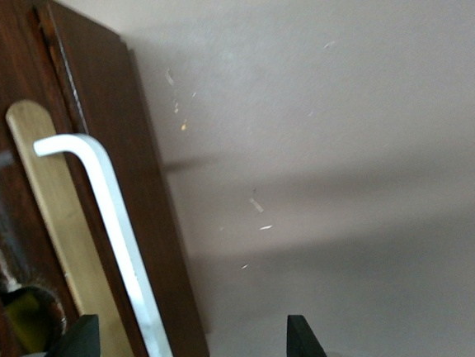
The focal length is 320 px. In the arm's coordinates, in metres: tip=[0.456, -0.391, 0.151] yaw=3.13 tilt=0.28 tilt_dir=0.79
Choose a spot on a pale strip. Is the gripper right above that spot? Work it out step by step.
Pale strip: at (59, 249)
Where the gripper would land: (234, 220)
Error right in the image ~ -0.065 m
Error up in the image ~ 0.039 m (measured parallel to the ground, though from here the point appears below the landing spot)
Image right, in the arm's axes = (cos(yaw), sin(yaw)) = (cos(3.13), sin(3.13)) = (-1.000, 0.012)
Image up, in the arm's axes = (-sin(yaw), cos(yaw)) = (-0.012, -1.000)
Move = error right * image right + error up * image up = -0.065 * (-1.000, 0.012) + 0.039 * (-0.012, -1.000) = (0.065, -0.040) m
Goal = tip + move = (0.456, -0.391) + (0.065, -0.040) = (0.521, -0.431) m
Length of the move = sqrt(0.065**2 + (-0.040)**2) = 0.076 m
Lined up (within 0.02 m)? 0.076 >= 0.02, so no
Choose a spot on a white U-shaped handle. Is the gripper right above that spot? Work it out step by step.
White U-shaped handle: at (115, 249)
Where the gripper would land: (234, 220)
Error right in the image ~ -0.041 m
Error up in the image ~ 0.037 m (measured parallel to the ground, though from here the point appears below the landing spot)
Image right, in the arm's axes = (cos(yaw), sin(yaw)) = (cos(3.13), sin(3.13)) = (-1.000, 0.012)
Image up, in the arm's axes = (-sin(yaw), cos(yaw)) = (-0.012, -1.000)
Move = error right * image right + error up * image up = -0.041 * (-1.000, 0.012) + 0.037 * (-0.012, -1.000) = (0.041, -0.037) m
Goal = tip + move = (0.456, -0.391) + (0.041, -0.037) = (0.497, -0.428) m
Length of the move = sqrt(0.041**2 + (-0.037)**2) = 0.055 m
Lined up (within 0.02 m)? 0.055 >= 0.02, so no
